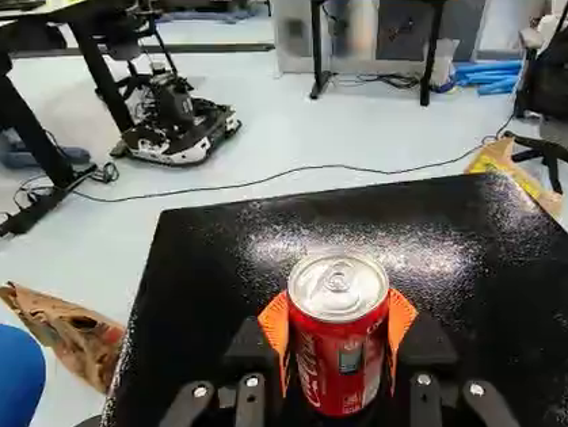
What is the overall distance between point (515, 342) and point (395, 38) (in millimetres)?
2944

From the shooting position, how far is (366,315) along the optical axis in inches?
5.97

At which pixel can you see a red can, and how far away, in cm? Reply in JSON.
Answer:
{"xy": [342, 365], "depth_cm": 16.8}

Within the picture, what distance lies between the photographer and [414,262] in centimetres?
32.1

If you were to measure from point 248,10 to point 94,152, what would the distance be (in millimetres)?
3821

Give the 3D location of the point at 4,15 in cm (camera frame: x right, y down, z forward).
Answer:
(-111.8, -79.4, 155.1)

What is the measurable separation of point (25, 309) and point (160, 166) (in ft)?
4.011

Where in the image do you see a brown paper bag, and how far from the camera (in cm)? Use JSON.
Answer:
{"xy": [71, 336], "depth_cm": 98.1}

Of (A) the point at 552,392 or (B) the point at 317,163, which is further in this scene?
(B) the point at 317,163

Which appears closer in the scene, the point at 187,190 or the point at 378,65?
the point at 187,190

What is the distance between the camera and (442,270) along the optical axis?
30.8cm

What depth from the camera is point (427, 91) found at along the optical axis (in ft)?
7.947

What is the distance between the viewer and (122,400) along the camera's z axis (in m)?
0.260

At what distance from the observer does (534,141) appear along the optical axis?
1634mm

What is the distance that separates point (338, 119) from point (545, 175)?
1.357 meters

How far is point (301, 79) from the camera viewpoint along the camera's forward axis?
3042mm

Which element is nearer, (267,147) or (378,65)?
(267,147)

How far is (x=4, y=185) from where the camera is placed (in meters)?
2.169

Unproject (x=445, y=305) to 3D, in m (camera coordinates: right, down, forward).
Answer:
(0.150, 0.085, 0.277)
